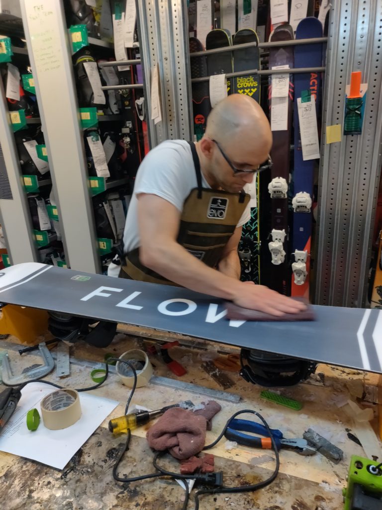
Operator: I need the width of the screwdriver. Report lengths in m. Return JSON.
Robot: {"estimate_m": 0.03}
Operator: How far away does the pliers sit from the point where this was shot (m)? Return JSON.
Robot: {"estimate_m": 0.99}
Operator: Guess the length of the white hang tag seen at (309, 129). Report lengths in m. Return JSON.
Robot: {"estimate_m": 0.25}
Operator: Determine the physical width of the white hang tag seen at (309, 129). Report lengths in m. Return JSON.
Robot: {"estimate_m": 0.07}
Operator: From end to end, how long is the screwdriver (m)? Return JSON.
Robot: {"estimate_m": 0.19}
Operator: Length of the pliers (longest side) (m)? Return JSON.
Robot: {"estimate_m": 0.19}
